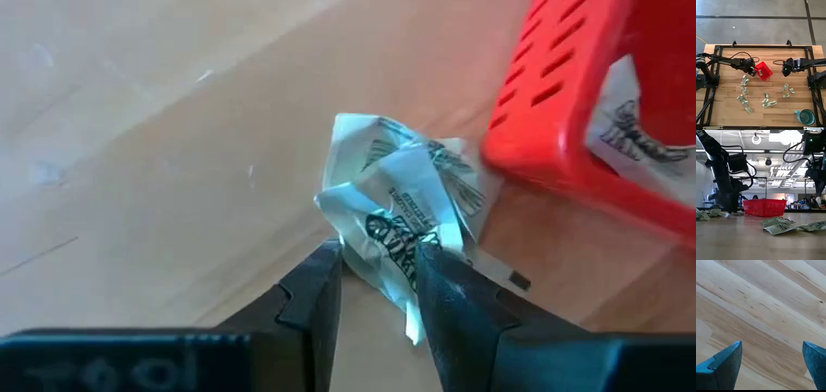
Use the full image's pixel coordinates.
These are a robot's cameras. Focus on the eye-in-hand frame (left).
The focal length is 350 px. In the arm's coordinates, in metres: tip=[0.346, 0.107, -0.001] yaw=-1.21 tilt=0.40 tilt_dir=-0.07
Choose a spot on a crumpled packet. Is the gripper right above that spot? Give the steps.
Crumpled packet: pixel (397, 202)
Spot straight below the gripper: (383, 260)
Gap right in the image ≈ 0.000 m
Gap up in the image ≈ 0.018 m
Image right, in the arm's axes = (cos(yaw), sin(yaw)) = (cos(-1.21), sin(-1.21)) = (0.353, -0.936)
Image up, in the arm's axes = (-sin(yaw), cos(yaw)) = (0.936, 0.353)
Move = gap right · image right + gap up · image up = 0.000 · (0.353, -0.936) + 0.018 · (0.936, 0.353) = (0.017, 0.006) m
Target = tip + move = (0.346, 0.107) + (0.017, 0.006) = (0.363, 0.113) m
Length of the move = √(0.017² + 0.006²) = 0.018 m
Lined up (within 0.02 m)? 0.018 < 0.02, so yes
